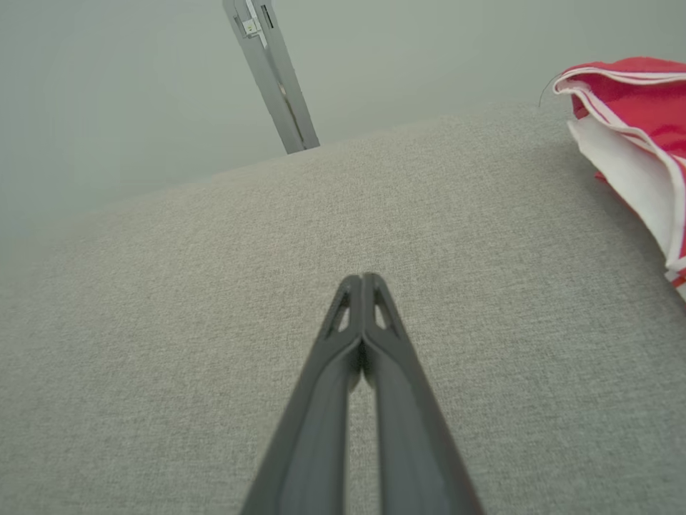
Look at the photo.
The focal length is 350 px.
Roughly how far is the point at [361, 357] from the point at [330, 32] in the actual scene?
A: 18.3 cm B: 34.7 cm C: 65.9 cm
C
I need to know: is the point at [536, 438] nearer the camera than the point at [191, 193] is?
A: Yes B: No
A
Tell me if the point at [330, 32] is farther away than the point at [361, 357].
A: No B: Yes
B
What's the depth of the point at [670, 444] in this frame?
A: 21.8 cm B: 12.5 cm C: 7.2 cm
B
